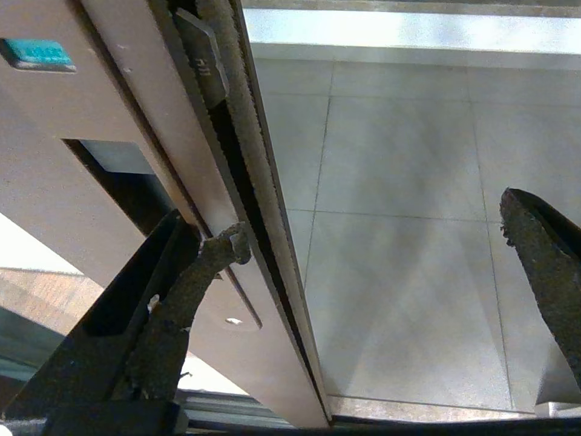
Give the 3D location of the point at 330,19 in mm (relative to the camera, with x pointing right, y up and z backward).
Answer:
(153, 759, -1477)

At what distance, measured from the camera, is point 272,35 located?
1558mm

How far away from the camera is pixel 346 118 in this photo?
1541 mm

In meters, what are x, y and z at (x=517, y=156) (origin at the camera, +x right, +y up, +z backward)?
(0.838, 0.227, -1.357)

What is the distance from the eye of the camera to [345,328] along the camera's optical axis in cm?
112.3

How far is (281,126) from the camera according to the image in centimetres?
155.4

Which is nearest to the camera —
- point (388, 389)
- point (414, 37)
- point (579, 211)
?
point (388, 389)

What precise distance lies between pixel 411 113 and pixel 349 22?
422 mm

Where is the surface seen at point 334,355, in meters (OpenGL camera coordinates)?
(0.125, -0.387, -1.086)

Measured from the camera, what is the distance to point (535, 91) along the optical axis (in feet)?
4.921

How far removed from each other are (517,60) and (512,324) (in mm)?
1119

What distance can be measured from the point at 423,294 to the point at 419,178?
0.434m

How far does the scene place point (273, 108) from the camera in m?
1.598

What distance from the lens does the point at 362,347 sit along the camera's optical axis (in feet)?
3.568

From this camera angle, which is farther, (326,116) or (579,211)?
(326,116)

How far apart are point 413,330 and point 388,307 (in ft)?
0.316

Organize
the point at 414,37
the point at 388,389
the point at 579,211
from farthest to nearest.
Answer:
1. the point at 414,37
2. the point at 579,211
3. the point at 388,389

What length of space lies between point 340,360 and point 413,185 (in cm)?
65.1

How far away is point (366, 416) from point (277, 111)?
1.148m

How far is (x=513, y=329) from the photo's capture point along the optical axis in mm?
1052

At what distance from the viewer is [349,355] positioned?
1080 mm

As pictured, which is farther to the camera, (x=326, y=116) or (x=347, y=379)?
(x=326, y=116)

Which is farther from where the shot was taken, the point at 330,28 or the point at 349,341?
the point at 330,28
